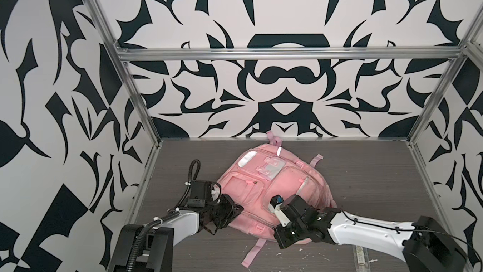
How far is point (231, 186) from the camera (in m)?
0.990
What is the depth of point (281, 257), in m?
0.897
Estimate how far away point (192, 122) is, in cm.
120.9
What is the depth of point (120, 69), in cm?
97.9
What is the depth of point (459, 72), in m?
0.990
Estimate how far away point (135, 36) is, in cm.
92.1
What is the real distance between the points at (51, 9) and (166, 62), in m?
0.357
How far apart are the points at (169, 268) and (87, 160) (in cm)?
53.7
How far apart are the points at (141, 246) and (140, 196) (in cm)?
72.4
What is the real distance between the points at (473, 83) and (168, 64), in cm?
105.4
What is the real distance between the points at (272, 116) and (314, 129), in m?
0.215
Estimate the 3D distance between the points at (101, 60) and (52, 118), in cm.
29.8
